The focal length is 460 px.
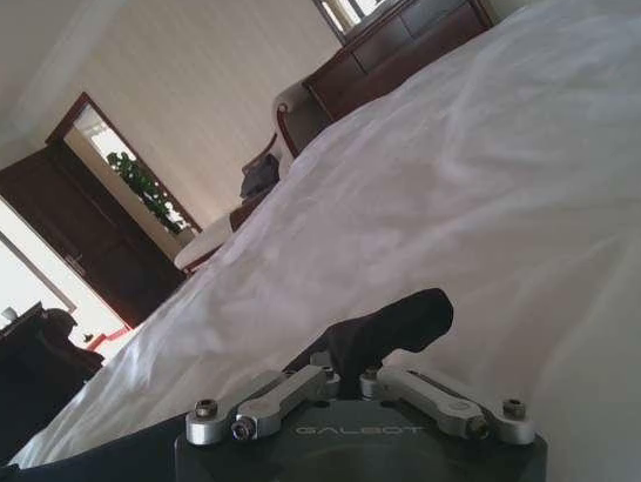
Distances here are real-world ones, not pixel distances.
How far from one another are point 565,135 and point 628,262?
20.2 cm

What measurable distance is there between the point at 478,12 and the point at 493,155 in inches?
98.39

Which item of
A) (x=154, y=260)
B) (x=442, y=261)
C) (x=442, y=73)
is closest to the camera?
(x=442, y=261)

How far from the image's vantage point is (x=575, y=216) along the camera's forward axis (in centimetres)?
29.0

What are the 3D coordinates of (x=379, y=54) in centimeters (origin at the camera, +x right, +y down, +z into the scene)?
(36.1, -113.2, 282.2)

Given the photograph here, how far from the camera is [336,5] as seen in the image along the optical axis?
316.1 cm

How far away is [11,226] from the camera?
175.50 inches

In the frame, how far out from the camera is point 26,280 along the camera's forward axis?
15.920 ft

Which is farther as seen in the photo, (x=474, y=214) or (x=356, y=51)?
(x=356, y=51)

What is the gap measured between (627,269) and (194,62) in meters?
4.032

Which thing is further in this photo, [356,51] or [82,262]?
[82,262]

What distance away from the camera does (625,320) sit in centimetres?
19.0

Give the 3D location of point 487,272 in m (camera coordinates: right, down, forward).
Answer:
(0.111, 0.021, 0.303)

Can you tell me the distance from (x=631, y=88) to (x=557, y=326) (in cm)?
27.0

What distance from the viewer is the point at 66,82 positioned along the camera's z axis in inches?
167.66

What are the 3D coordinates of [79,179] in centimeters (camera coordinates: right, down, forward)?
(-254.4, -64.9, 484.4)

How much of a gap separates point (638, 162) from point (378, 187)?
32.8cm

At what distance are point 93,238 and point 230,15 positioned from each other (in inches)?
104.92

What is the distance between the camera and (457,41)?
263.7cm

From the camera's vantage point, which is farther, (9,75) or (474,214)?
(9,75)

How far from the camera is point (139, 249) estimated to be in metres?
5.035

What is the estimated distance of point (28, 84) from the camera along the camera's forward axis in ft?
13.930

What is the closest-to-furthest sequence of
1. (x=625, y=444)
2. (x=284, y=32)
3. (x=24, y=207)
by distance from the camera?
(x=625, y=444) → (x=284, y=32) → (x=24, y=207)
